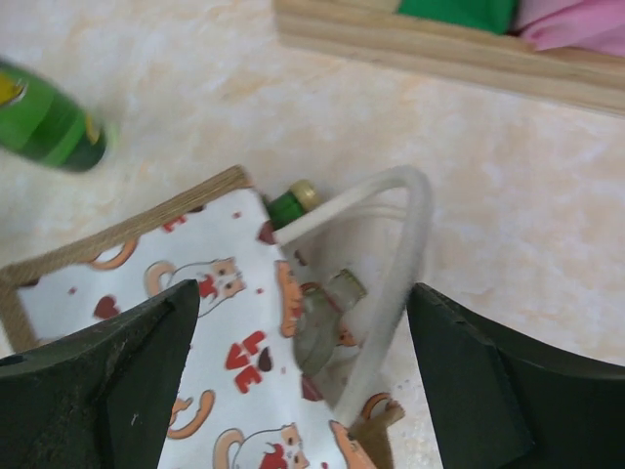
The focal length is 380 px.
Q1. which is nearer, the gold cap located at x=305, y=192 or point x=538, y=343
A1. Point x=538, y=343

Q2. From the camera, how far is point x=556, y=21?
A2. 10 inches

Q3. what is distance of point x=365, y=172 to the camera
A3. 14 inches

Q4. Please report the distance between the lens and point x=528, y=95.
A4. 13 inches

